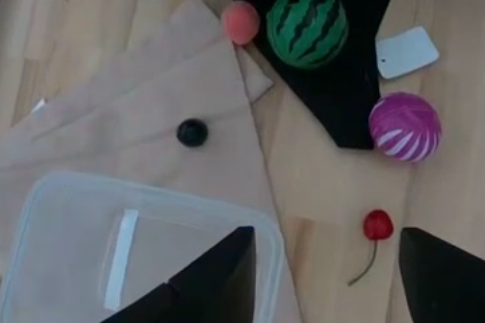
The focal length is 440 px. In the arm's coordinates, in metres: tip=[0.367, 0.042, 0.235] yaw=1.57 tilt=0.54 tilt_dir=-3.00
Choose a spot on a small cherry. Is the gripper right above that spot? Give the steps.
Small cherry: at (378, 227)
Going straight down, the gripper lands at: (330, 257)
Offset right in the picture ≈ 0.037 m
Offset up in the picture ≈ 0.023 m
Picture right, in the arm's axes = (cos(yaw), sin(yaw)) = (cos(1.57), sin(1.57)) = (0.001, 1.000)
Picture up, in the arm's axes = (-sin(yaw), cos(yaw)) = (-1.000, 0.001)
Move = offset right × picture right + offset up × picture up = 0.037 × (0.001, 1.000) + 0.023 × (-1.000, 0.001) = (-0.023, 0.037) m
New position = tip + move = (0.367, 0.042) + (-0.023, 0.037) = (0.344, 0.079) m
Length of the move = √((-0.023)² + 0.037²) = 0.044 m
Lined up (within 0.02 m)? 0.044 ≥ 0.02, so no
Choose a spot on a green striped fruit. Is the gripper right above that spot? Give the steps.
Green striped fruit: at (307, 26)
Going straight down, the gripper lands at: (330, 257)
Offset right in the picture ≈ -0.014 m
Offset up in the picture ≈ 0.164 m
Picture right, in the arm's axes = (cos(yaw), sin(yaw)) = (cos(1.57), sin(1.57)) = (0.001, 1.000)
Picture up, in the arm's axes = (-sin(yaw), cos(yaw)) = (-1.000, 0.001)
Move = offset right × picture right + offset up × picture up = -0.014 × (0.001, 1.000) + 0.164 × (-1.000, 0.001) = (-0.164, -0.014) m
New position = tip + move = (0.367, 0.042) + (-0.164, -0.014) = (0.203, 0.028) m
Length of the move = √((-0.164)² + (-0.014)²) = 0.165 m
Lined up (within 0.02 m)? 0.165 ≥ 0.02, so no
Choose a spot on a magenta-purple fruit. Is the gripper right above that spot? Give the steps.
Magenta-purple fruit: at (405, 127)
Going straight down, the gripper lands at: (330, 257)
Offset right in the picture ≈ 0.054 m
Offset up in the picture ≈ 0.091 m
Picture right, in the arm's axes = (cos(yaw), sin(yaw)) = (cos(1.57), sin(1.57)) = (0.001, 1.000)
Picture up, in the arm's axes = (-sin(yaw), cos(yaw)) = (-1.000, 0.001)
Move = offset right × picture right + offset up × picture up = 0.054 × (0.001, 1.000) + 0.091 × (-1.000, 0.001) = (-0.091, 0.054) m
New position = tip + move = (0.367, 0.042) + (-0.091, 0.054) = (0.276, 0.096) m
Length of the move = √((-0.091)² + 0.054²) = 0.106 m
Lined up (within 0.02 m)? 0.106 ≥ 0.02, so no
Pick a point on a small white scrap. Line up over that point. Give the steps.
Small white scrap: at (406, 50)
Going straight down, the gripper lands at: (330, 257)
Offset right in the picture ≈ 0.066 m
Offset up in the picture ≈ 0.169 m
Picture right, in the arm's axes = (cos(yaw), sin(yaw)) = (cos(1.57), sin(1.57)) = (0.001, 1.000)
Picture up, in the arm's axes = (-sin(yaw), cos(yaw)) = (-1.000, 0.001)
Move = offset right × picture right + offset up × picture up = 0.066 × (0.001, 1.000) + 0.169 × (-1.000, 0.001) = (-0.169, 0.066) m
New position = tip + move = (0.367, 0.042) + (-0.169, 0.066) = (0.198, 0.108) m
Length of the move = √((-0.169)² + 0.066²) = 0.181 m
Lined up before the move (within 0.02 m)? 0.181 ≥ 0.02, so no
